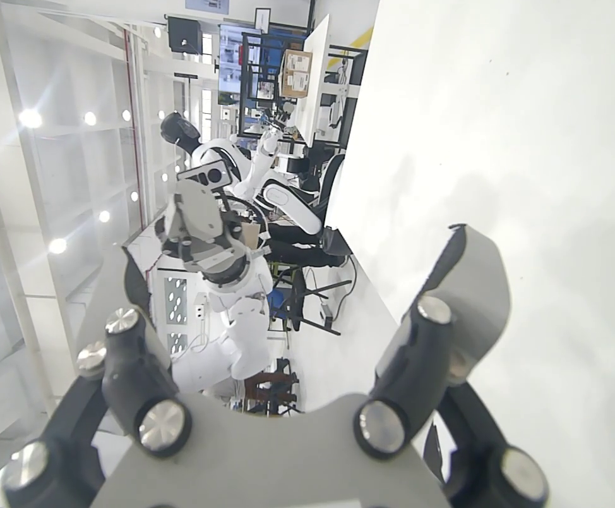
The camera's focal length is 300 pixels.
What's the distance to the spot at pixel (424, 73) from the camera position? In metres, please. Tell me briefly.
0.34 m or so.

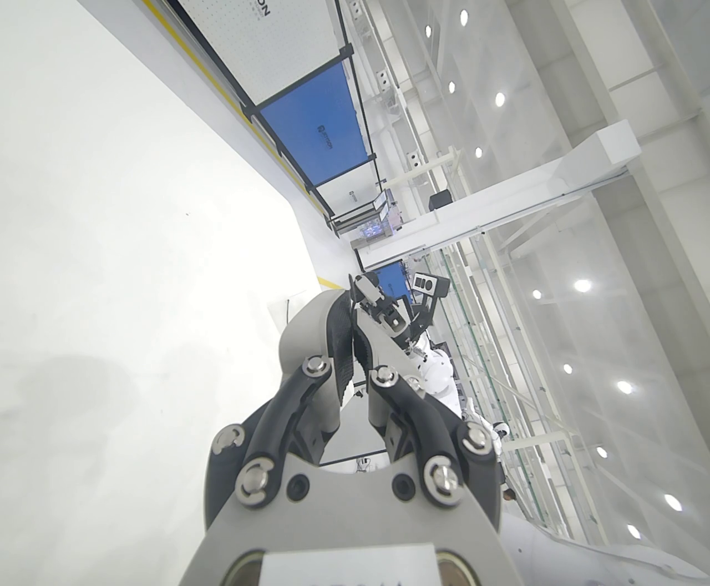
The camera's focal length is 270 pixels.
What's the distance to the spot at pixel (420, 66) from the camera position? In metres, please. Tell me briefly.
4.32 m or so.

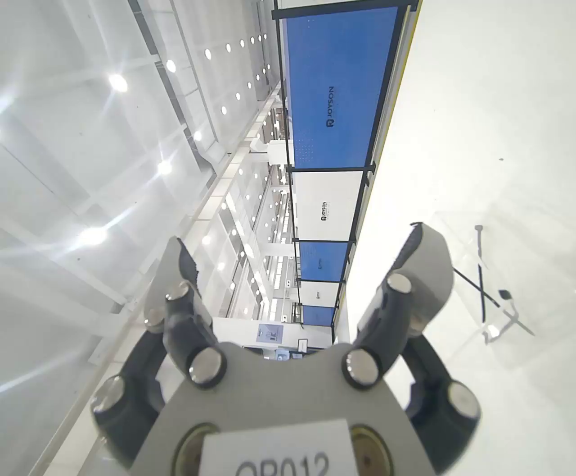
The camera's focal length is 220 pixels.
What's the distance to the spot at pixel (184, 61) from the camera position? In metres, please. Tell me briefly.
3.69 m or so.

